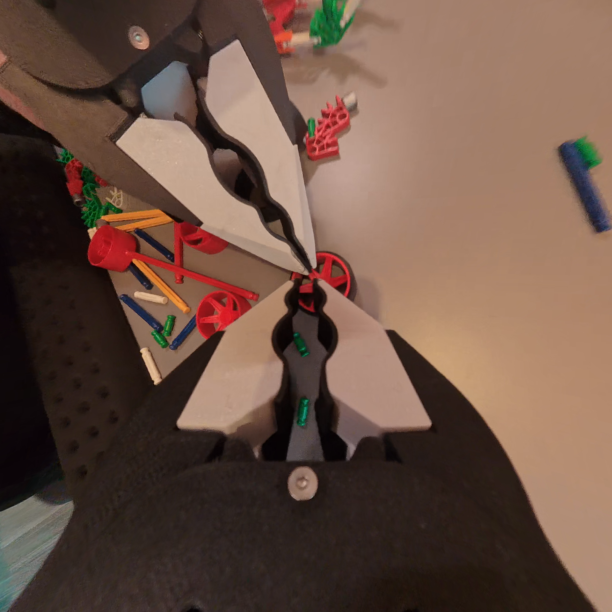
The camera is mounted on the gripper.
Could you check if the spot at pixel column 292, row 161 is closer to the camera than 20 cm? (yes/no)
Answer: Yes
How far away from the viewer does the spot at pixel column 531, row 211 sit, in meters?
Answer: 0.151 m
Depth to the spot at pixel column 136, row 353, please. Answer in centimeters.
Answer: 21.9 cm
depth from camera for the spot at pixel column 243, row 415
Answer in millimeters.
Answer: 65 mm
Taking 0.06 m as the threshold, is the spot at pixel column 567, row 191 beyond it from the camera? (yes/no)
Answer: Yes
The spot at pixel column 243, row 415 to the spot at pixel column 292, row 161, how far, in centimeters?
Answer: 11.3 cm
